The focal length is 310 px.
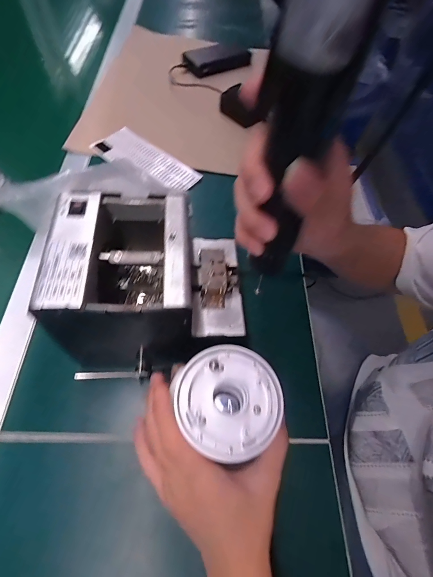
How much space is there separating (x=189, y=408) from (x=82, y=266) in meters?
0.141

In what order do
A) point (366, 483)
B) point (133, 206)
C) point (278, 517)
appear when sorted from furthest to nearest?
point (366, 483) > point (278, 517) > point (133, 206)

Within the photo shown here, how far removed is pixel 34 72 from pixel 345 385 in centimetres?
191.6

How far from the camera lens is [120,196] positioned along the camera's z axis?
0.301 metres

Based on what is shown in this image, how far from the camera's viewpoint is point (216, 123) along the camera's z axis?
90.5 cm

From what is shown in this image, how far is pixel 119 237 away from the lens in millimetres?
326

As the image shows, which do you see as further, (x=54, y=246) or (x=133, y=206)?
(x=133, y=206)

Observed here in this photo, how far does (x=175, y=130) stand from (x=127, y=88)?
0.172 metres

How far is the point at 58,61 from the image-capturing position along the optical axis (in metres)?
1.478

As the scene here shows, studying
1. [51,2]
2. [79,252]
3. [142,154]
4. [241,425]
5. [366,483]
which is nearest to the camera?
[241,425]

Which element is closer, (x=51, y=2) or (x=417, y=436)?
(x=417, y=436)

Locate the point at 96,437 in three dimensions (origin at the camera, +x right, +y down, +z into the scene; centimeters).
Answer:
(-12.5, 15.6, 32.1)

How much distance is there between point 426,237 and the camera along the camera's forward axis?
0.349 m

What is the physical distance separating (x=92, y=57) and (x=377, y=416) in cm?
188.9

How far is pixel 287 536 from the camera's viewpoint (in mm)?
324

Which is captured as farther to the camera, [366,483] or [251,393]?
[366,483]

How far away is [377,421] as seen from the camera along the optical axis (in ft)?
1.222

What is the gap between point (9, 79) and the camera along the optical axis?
1491mm

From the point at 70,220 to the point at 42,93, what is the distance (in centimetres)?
181.8

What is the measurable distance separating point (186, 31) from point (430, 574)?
4.213 feet

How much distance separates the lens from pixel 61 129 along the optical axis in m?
1.793

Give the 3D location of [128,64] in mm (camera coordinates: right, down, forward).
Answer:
(-236, -604, 827)

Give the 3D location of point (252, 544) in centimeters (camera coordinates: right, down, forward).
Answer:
(2.6, 18.4, 22.0)
